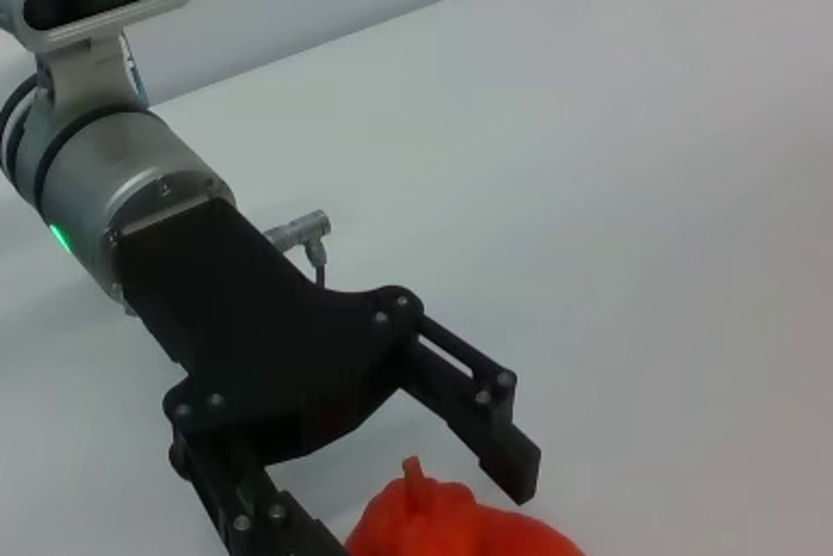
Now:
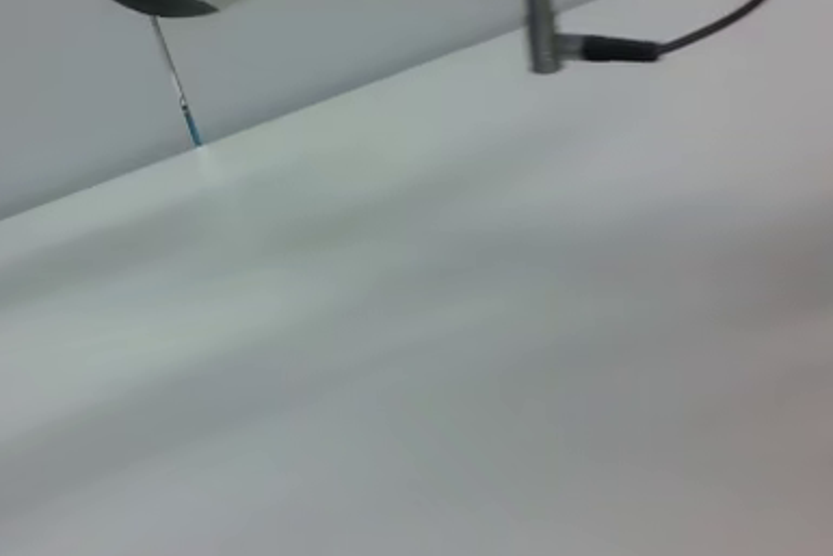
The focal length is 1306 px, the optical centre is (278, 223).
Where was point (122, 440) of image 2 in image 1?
[71, 394]
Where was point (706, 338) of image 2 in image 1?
[639, 292]
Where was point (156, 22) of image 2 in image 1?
out of view
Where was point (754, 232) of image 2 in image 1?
[686, 191]
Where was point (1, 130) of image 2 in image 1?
out of view
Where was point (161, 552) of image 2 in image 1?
[110, 502]
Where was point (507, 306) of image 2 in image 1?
[449, 262]
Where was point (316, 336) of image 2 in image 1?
hidden
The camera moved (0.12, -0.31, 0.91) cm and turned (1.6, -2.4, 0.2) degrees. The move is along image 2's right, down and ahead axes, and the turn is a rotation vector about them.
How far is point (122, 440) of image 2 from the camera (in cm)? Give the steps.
Match in image 1: (71, 394)
Lens distortion: small
With the camera's turn undone = (71, 394) rotated by (-1.6, 2.4, -0.2) degrees = (127, 431)
Parallax in y = 431 − 440 = -9 px, too small to triangulate
Depth ≈ 58.8 cm
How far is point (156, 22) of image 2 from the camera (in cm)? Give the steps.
Match in image 1: out of view, so can't triangulate
Depth ≈ 86.6 cm
